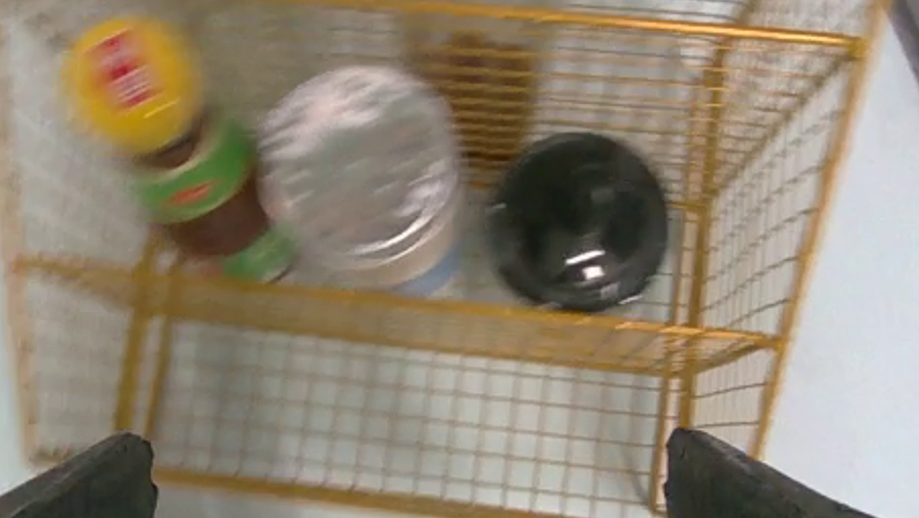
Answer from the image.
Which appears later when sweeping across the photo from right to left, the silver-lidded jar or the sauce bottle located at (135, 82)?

The sauce bottle.

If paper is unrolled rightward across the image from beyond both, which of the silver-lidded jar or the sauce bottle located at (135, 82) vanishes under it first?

The sauce bottle.

